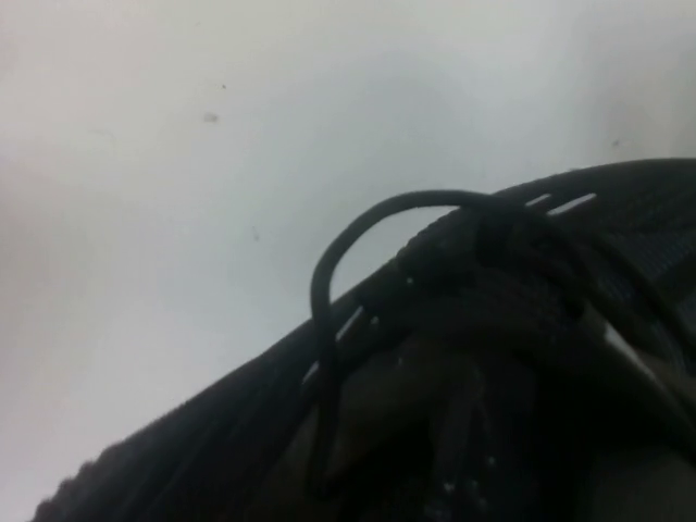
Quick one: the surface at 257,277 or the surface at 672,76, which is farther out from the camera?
the surface at 672,76

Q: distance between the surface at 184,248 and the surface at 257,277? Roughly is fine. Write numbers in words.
forty-three millimetres

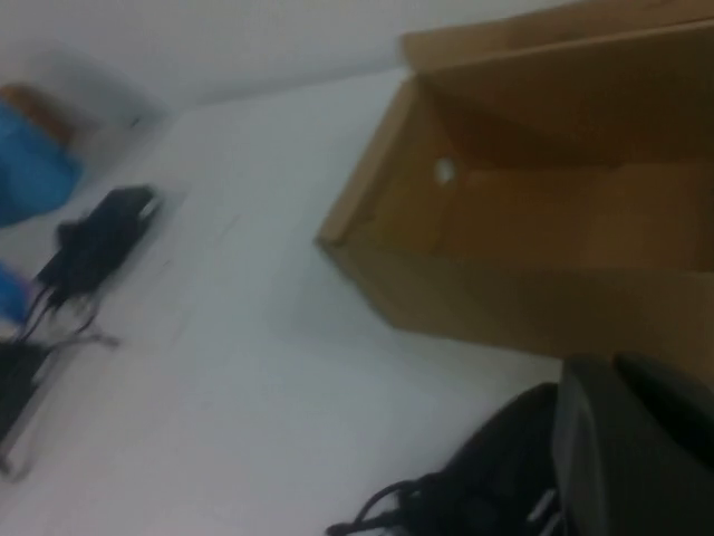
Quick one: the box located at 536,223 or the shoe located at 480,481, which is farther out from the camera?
the box

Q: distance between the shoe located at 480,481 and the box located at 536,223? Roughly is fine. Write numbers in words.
two hundred forty-nine millimetres

